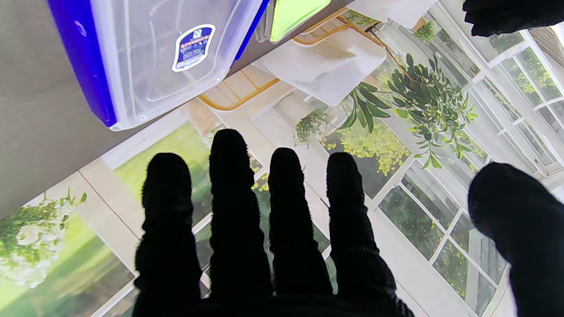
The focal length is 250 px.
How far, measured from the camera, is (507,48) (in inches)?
30.15

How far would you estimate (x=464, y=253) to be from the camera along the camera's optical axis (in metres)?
0.560

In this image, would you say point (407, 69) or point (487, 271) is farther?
point (407, 69)

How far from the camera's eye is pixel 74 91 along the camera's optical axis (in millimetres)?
266

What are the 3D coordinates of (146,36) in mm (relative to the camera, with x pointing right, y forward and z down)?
(-85, 154, -76)

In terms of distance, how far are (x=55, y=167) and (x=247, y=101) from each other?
35.1 centimetres

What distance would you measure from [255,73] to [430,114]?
464 millimetres

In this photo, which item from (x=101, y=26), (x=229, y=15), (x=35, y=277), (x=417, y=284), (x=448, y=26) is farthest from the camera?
(x=448, y=26)

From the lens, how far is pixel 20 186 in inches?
13.45

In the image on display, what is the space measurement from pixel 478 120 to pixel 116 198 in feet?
2.958

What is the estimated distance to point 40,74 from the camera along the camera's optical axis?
218mm

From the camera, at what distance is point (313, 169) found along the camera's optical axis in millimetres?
551

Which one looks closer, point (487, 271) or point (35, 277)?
point (35, 277)

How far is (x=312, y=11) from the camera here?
391 millimetres

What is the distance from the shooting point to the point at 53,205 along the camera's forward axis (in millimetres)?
405

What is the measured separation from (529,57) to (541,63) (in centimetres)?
4.1

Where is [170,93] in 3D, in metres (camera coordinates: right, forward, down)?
(-0.109, 0.241, -0.063)

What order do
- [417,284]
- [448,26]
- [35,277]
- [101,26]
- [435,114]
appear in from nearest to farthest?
[101,26] → [35,277] → [417,284] → [435,114] → [448,26]

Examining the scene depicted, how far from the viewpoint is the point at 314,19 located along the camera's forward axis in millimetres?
620

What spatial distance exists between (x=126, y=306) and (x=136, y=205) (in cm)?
16.6

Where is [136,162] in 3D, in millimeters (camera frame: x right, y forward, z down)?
(-275, 468, 7)

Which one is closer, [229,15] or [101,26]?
[101,26]

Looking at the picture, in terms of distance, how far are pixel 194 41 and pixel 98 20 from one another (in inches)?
3.20
